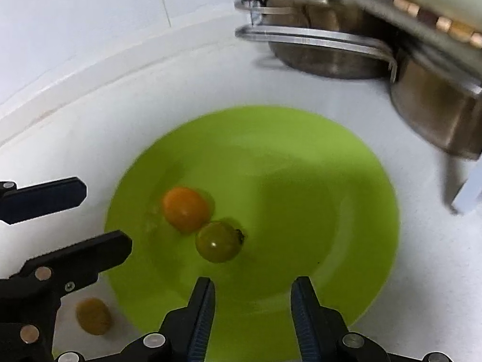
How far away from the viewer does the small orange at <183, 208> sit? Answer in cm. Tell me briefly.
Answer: The depth is 20.1 centimeters.
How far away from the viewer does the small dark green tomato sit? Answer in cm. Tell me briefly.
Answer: The depth is 18.6 centimeters.
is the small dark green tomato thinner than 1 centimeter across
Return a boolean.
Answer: false
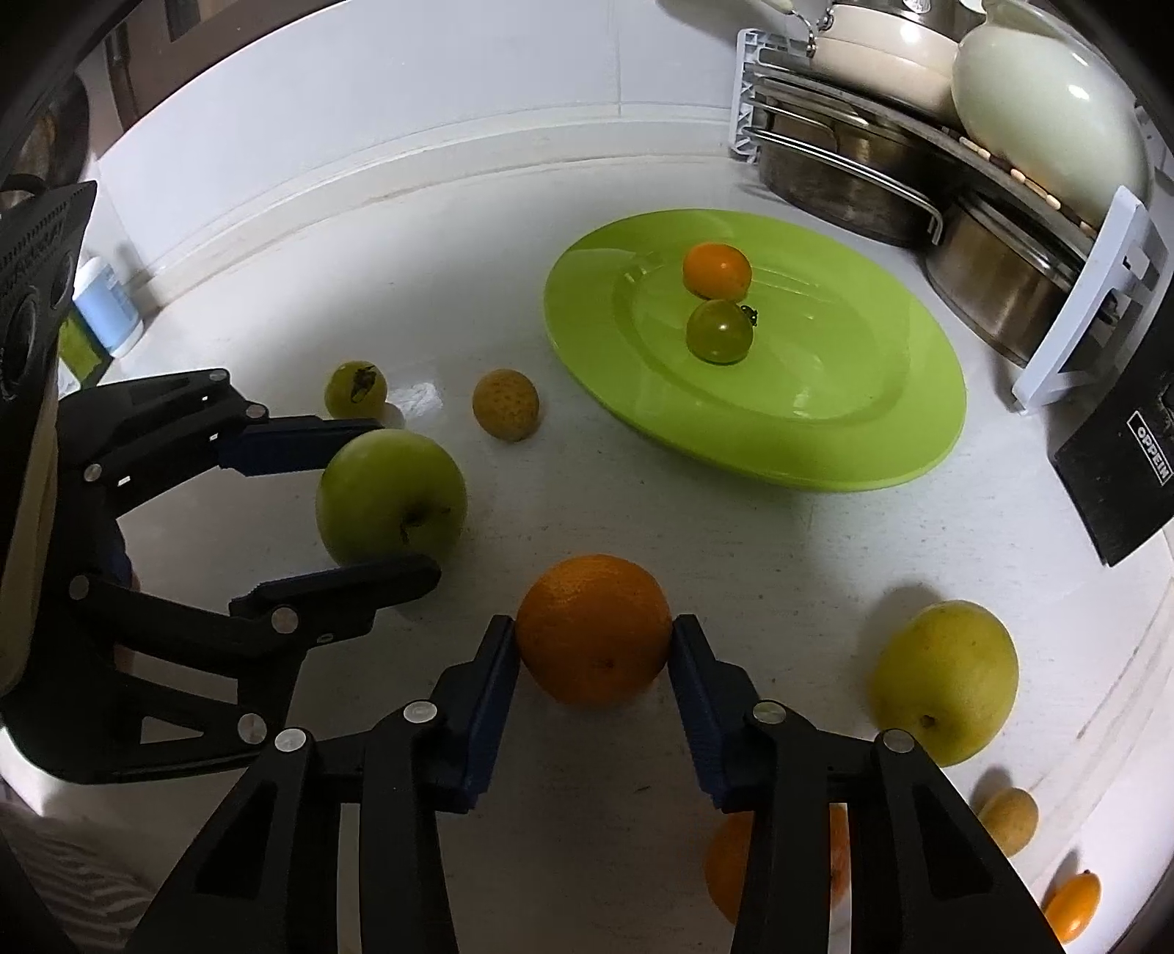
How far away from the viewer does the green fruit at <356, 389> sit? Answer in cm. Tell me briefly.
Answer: The depth is 16.9 centimeters.
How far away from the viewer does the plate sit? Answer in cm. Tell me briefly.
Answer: The depth is 18.0 centimeters.
